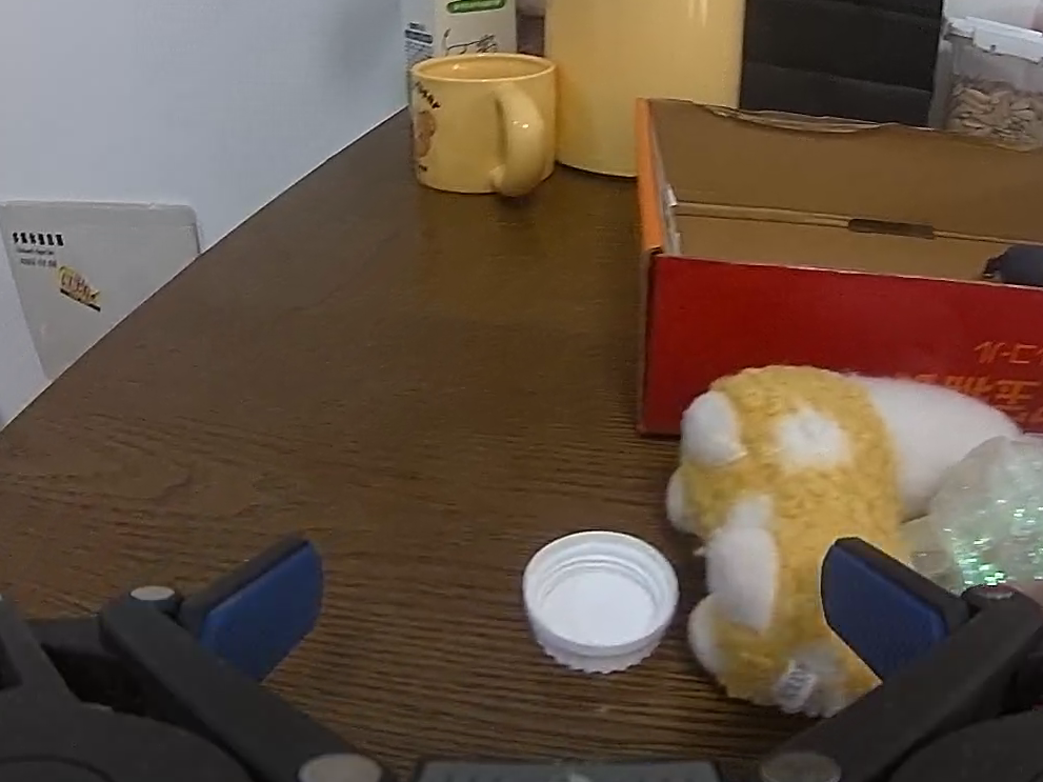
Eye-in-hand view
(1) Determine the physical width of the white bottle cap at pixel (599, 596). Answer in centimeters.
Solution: Roughly 4.0 cm.
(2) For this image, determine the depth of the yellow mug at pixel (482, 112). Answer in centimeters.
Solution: It's about 46.0 cm away.
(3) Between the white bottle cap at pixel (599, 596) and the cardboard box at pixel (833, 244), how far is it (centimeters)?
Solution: ~30.6 cm
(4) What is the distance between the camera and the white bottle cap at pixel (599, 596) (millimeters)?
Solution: That's 200 mm.
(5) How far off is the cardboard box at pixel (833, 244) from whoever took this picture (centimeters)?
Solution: I'd say 43.8 cm.
